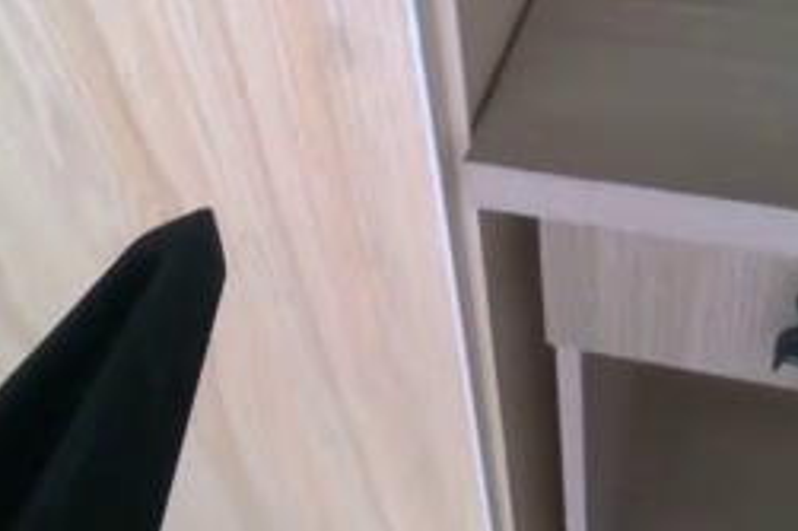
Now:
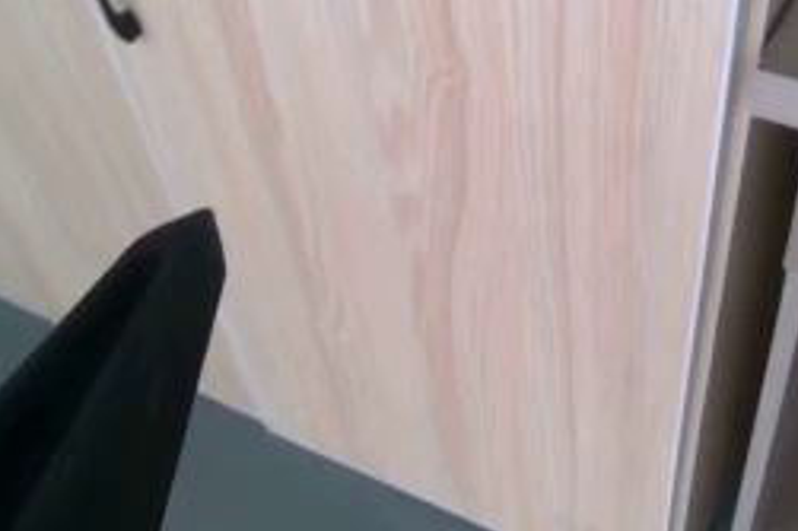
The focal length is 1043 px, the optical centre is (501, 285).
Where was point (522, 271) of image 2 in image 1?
[291, 379]
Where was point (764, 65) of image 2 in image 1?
[472, 155]
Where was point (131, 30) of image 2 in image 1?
out of view
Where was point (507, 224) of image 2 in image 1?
[261, 335]
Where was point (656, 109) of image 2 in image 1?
[377, 209]
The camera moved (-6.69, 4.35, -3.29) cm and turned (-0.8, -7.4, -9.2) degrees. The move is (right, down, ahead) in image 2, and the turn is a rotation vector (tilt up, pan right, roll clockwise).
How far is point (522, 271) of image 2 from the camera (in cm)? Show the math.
In image 1: (291, 379)
Lens distortion: small
Without the rotation = (291, 379) rotated by (0.8, 7.4, 9.2) degrees = (417, 339)
Parallax in x = 417 - 522 = -105 px
Pixels from centre = 417 - 501 = -84 px
Depth = (focal length * move right - pixels from centre * move ahead) / parallax = (1043 * (-6.69) - (-84) * (-3.29)) / (-105) = (-6977.67 - 276.36) / (-105) = -7254.03 / (-105) = 69.1 cm
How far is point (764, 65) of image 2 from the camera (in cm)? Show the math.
In image 1: (472, 155)
Lens distortion: small
Without the rotation = (472, 155) rotated by (0.8, 7.4, 9.2) degrees = (629, 147)
Parallax in x = 629 - 764 = -135 px
Pixels from centre = 629 - 501 = 128 px
Depth = (focal length * move right - pixels from centre * move ahead) / parallax = (1043 * (-6.69) - 128 * (-3.29)) / (-135) = (-6977.67 - (-421.12)) / (-135) = -6556.55 / (-135) = 48.6 cm
